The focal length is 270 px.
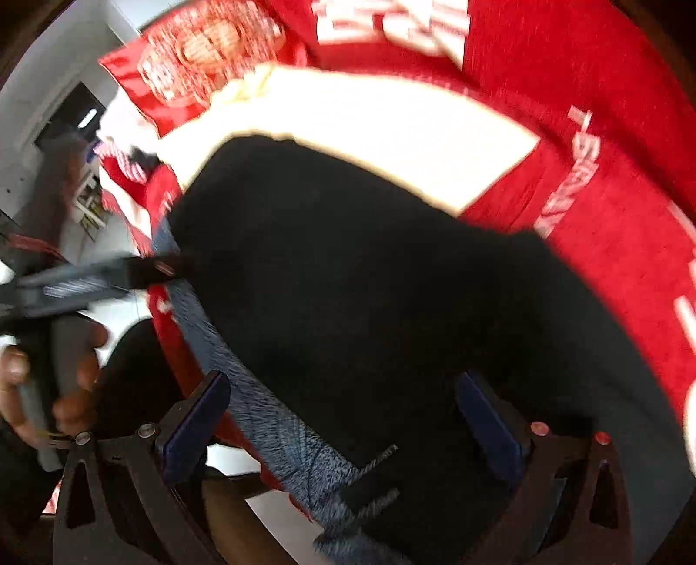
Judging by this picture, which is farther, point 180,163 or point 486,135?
point 180,163

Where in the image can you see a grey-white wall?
(47,65)

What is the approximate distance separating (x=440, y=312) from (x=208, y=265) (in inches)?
6.74

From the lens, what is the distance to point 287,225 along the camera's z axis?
0.601 feet

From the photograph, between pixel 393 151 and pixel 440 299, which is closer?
pixel 440 299

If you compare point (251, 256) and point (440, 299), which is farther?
point (251, 256)

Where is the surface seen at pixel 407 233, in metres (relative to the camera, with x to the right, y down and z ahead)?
(0.041, -0.039, 0.157)

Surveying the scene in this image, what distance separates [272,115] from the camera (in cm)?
33.0

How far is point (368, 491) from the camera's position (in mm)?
105

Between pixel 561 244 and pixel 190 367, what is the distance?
0.343 metres

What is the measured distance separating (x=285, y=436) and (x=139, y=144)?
658mm

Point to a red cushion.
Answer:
(208, 48)

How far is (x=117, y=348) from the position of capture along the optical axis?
0.229 m

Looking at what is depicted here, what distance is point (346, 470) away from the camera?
0.376 feet

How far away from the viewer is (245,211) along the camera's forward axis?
0.201m

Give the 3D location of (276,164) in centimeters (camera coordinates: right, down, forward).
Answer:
(-5.6, -11.6, 21.0)

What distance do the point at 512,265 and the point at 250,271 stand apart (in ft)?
0.551

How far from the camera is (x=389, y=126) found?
24.3cm

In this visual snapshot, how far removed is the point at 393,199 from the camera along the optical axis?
0.558 ft
